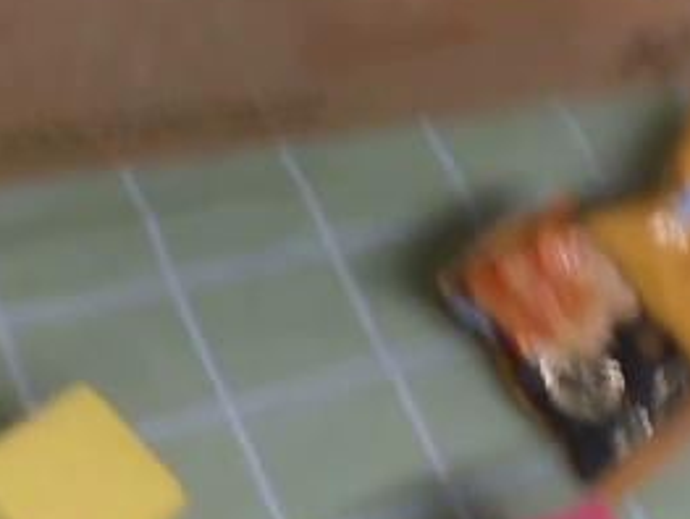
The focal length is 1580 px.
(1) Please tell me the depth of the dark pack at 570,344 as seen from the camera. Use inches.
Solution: Approx. 17.3 inches
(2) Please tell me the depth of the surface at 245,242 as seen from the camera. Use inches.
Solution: Approx. 17.5 inches
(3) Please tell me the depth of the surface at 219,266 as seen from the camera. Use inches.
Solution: Approx. 17.2 inches
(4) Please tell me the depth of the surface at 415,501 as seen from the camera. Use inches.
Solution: Approx. 16.3 inches
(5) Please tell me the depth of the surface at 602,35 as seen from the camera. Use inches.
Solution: Approx. 18.0 inches
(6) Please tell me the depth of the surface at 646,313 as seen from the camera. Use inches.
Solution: Approx. 17.9 inches
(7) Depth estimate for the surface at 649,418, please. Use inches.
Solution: Approx. 17.3 inches
